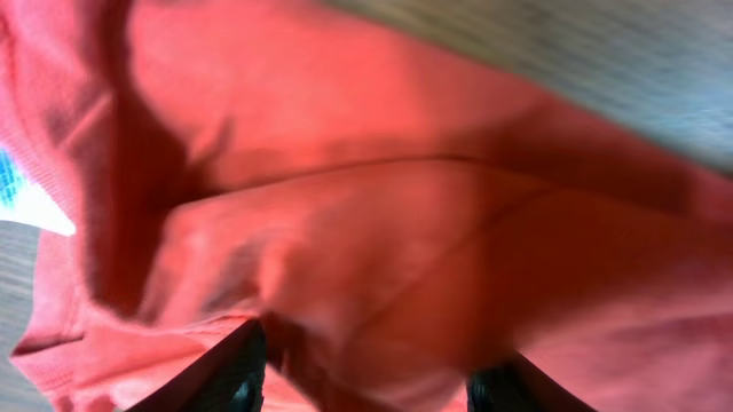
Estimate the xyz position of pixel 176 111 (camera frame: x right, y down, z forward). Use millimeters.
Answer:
(-52, -26, 101)

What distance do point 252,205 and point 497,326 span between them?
0.075m

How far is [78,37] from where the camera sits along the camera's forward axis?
0.089 metres

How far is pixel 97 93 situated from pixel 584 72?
0.126 metres

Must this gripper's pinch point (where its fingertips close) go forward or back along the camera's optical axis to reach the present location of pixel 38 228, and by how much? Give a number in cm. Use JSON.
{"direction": "forward", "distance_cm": 3.5}

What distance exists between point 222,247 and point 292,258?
0.020 m

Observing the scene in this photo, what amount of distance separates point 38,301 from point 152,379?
2.24 inches

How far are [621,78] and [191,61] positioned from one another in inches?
4.47

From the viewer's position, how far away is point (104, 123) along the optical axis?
94 millimetres

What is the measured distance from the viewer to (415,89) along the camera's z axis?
0.325 ft

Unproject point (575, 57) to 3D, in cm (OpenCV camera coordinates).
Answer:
(5.4, -3.9, 9.6)

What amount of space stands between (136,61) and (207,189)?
0.125ft

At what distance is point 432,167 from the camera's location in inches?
4.09

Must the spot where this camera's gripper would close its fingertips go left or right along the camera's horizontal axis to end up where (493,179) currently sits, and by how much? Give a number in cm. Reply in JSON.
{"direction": "right", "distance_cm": 3.7}

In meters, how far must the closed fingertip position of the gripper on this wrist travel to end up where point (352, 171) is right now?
0.045

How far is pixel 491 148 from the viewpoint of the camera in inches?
4.17

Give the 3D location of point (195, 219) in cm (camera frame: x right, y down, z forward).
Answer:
(-4.8, 0.3, 10.4)

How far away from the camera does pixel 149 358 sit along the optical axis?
5.63 inches

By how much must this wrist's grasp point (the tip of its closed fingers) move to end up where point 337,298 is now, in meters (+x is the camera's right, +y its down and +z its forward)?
(-0.007, -0.009, 0.006)

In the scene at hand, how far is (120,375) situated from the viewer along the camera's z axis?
0.145 m

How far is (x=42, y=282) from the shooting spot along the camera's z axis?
14.2cm

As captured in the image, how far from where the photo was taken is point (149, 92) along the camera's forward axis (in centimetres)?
9.8
